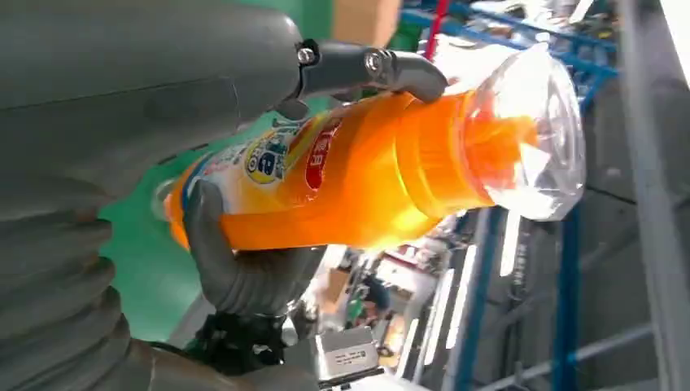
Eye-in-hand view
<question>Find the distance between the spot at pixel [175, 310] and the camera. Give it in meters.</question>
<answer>approx. 0.476 m</answer>
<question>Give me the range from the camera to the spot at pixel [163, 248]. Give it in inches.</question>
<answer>approx. 16.3 in</answer>
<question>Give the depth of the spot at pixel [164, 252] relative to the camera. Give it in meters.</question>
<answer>approx. 0.420 m</answer>
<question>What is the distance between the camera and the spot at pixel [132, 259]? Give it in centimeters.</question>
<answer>approx. 36.9 cm</answer>
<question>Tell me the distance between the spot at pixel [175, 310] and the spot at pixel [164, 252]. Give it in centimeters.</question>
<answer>approx. 10.6 cm</answer>
